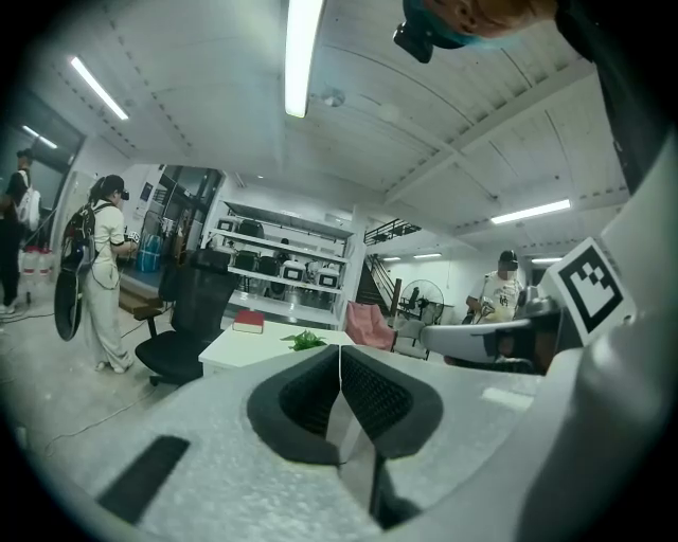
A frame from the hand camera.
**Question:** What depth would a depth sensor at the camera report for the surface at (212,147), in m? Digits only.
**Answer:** 1.96

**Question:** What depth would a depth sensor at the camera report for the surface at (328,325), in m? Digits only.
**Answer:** 2.61

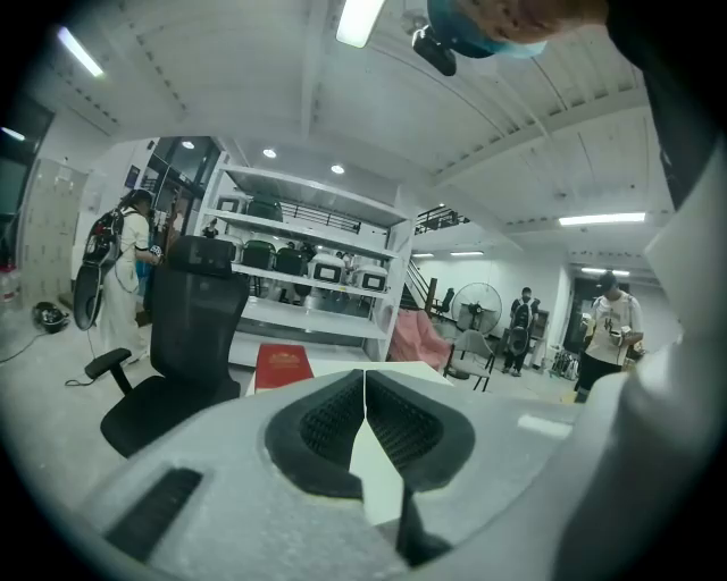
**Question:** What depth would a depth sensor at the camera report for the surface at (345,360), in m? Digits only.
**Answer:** 1.91

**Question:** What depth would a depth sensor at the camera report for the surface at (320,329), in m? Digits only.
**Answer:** 1.55

